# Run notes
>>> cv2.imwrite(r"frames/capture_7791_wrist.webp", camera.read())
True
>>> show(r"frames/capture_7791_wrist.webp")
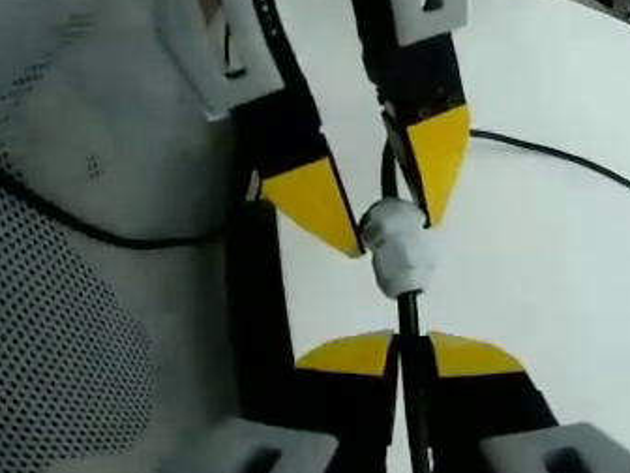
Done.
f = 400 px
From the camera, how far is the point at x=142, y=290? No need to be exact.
21 centimetres.
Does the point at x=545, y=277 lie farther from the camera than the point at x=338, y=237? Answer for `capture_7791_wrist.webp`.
Yes.
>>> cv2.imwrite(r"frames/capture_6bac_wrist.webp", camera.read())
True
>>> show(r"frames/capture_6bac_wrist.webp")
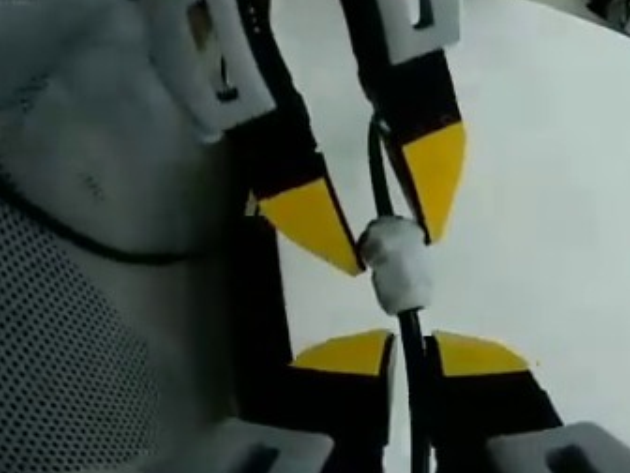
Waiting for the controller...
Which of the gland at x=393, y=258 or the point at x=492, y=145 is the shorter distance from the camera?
The gland at x=393, y=258.
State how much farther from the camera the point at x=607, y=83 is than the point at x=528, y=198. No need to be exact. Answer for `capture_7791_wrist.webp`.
11 centimetres.
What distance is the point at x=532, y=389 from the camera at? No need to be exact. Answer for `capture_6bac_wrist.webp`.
7 centimetres.
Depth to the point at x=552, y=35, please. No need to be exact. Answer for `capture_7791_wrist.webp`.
42 centimetres.
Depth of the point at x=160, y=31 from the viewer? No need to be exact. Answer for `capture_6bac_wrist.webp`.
8 centimetres.
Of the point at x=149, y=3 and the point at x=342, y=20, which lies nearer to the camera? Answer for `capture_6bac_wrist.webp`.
The point at x=149, y=3.
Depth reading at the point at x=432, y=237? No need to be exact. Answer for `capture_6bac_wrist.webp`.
13 centimetres.
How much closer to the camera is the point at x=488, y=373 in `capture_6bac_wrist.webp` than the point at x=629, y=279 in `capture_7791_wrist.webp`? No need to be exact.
18 centimetres.
